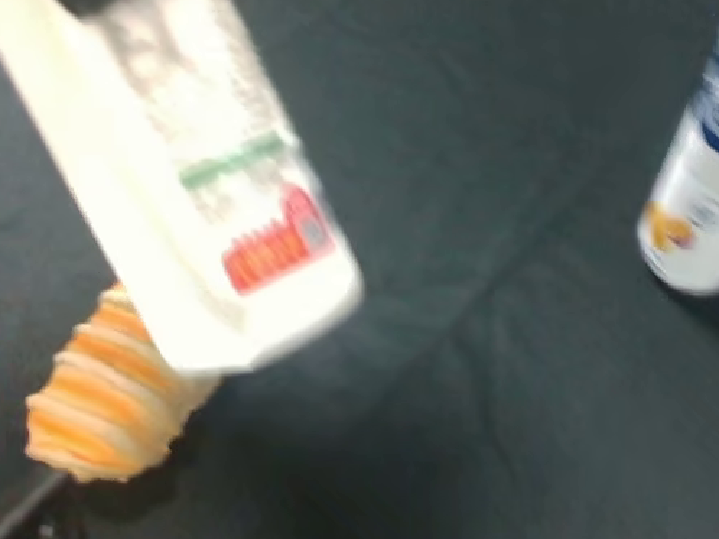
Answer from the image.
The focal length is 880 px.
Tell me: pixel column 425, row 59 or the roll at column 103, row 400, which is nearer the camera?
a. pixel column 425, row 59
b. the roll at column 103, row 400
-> b. the roll at column 103, row 400
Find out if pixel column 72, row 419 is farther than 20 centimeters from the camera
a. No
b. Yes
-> b. Yes
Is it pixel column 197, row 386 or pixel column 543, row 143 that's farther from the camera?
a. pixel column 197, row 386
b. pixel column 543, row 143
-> b. pixel column 543, row 143
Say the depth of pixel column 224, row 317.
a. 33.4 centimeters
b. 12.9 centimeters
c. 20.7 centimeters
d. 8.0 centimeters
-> c. 20.7 centimeters
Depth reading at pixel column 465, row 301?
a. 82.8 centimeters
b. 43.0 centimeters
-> b. 43.0 centimeters
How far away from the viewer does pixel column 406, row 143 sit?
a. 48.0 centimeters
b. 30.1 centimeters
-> a. 48.0 centimeters
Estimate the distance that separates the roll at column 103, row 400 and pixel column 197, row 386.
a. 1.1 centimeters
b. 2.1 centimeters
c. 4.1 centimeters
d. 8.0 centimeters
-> c. 4.1 centimeters
